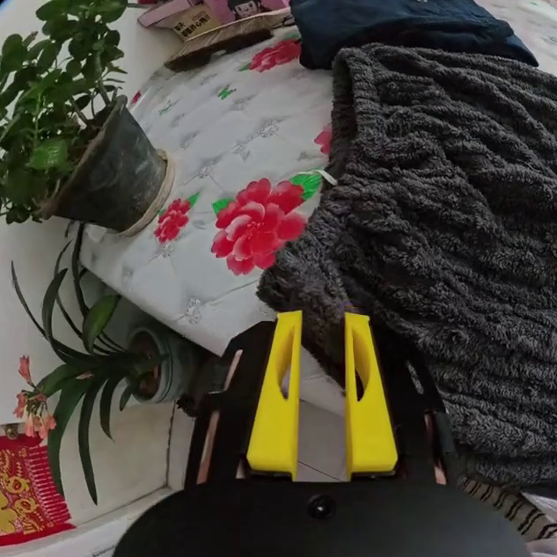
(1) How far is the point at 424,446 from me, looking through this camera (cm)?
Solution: roughly 5.1 cm
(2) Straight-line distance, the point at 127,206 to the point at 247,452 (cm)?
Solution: roughly 36.7 cm
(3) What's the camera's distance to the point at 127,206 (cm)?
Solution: roughly 32.0 cm
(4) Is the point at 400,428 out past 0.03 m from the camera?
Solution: yes
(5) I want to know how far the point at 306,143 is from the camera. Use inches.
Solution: roughly 10.5 in
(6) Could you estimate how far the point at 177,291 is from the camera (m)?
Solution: roughly 0.296 m
